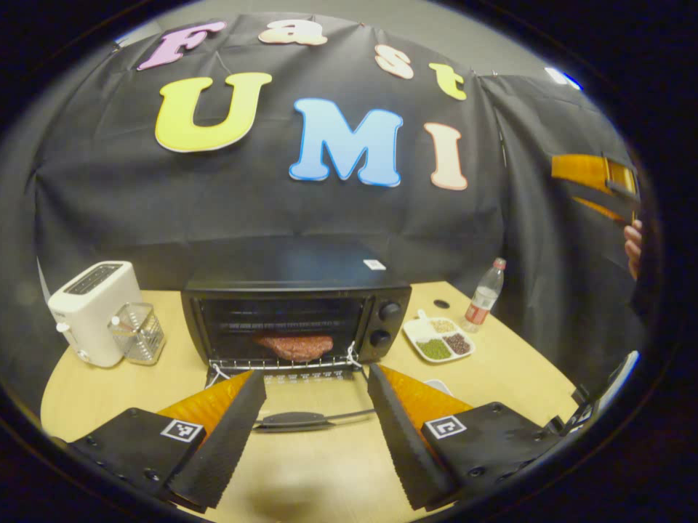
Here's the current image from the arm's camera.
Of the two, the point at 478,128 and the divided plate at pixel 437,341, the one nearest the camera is the divided plate at pixel 437,341.
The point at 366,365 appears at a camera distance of 42 centimeters.
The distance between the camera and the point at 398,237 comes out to 78 centimeters.
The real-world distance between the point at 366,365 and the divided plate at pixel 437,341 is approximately 19 centimeters.
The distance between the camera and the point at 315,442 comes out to 24 centimeters.
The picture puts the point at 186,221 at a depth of 51 centimeters.
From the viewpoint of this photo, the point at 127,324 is 30 centimeters away.
